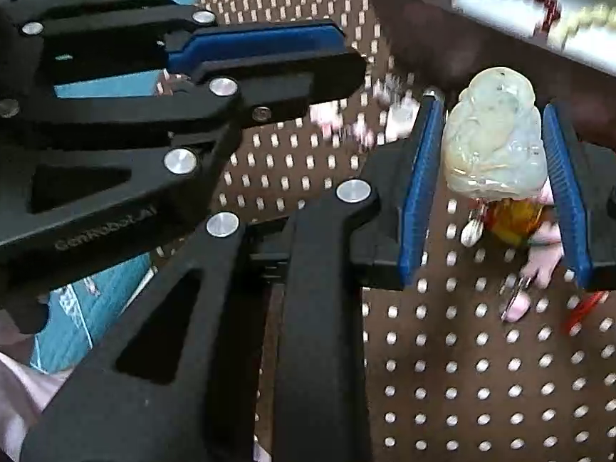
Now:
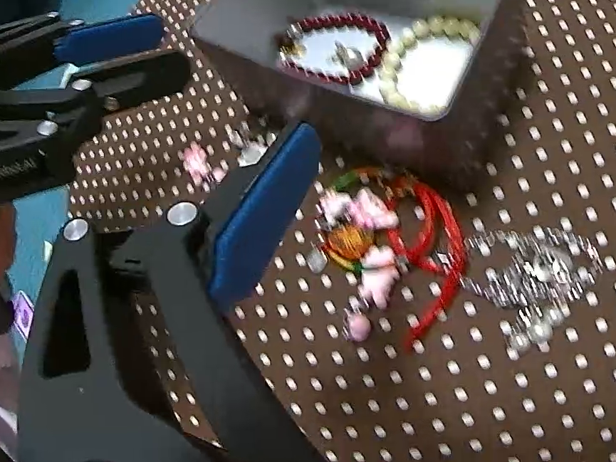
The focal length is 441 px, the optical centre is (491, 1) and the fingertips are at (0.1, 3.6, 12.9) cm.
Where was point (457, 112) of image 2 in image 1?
out of view
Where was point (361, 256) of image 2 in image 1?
[531, 231]
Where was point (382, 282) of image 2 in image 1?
[548, 260]
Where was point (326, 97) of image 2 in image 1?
[513, 57]
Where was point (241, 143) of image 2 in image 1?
[389, 97]
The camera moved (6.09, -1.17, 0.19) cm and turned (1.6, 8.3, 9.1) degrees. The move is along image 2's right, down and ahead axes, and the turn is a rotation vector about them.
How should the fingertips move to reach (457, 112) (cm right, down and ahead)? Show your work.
Same point in image 1: out of view, so can't triangulate
Depth by eye: about 14.8 cm
Right of the camera = (x - centre x) * depth / focal length = (457 - 491) * 14.8 / 441 = -1.1 cm
Down from the camera = (y - centre y) * depth / focal length = (112 - 1) * 14.8 / 441 = 3.7 cm
From the fingertips = (right, down, depth) - fingertips = (-1.1, 3.7, 14.8) - (0.1, 3.6, 12.9) = (-1.2, 0.1, 1.9) cm
Between the fingers? no
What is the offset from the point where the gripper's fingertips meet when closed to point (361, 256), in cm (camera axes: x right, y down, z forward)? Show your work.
Same point in image 1: (531, 231)
Lens distortion: too large to triangulate
Depth by eye: about 15.5 cm
Right of the camera: about -5.4 cm
Down from the camera: about 10.6 cm
From the fingertips = (right, down, depth) - fingertips = (-5.4, 10.6, 15.5) - (0.1, 3.6, 12.9) = (-5.5, 7.0, 2.6) cm
Between the fingers? no
